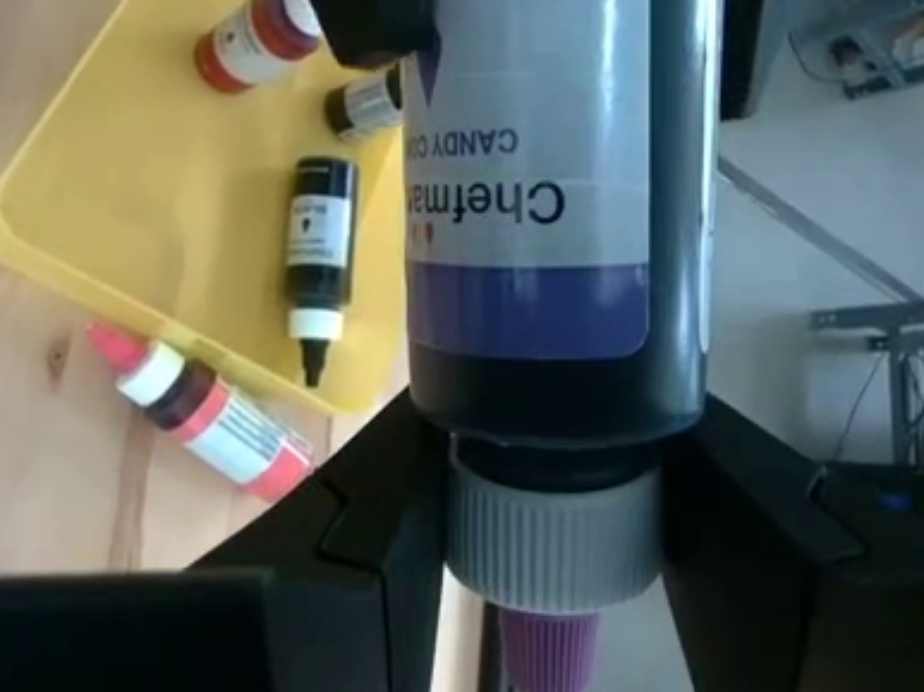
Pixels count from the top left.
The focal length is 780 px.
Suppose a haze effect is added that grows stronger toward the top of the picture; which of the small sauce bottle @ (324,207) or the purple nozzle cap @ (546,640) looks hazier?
the small sauce bottle

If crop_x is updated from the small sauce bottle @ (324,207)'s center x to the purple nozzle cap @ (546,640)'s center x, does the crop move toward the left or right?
right

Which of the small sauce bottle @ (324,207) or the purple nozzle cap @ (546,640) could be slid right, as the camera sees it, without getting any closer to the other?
the purple nozzle cap

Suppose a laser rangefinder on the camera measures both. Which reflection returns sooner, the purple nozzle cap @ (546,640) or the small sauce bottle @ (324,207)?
the purple nozzle cap

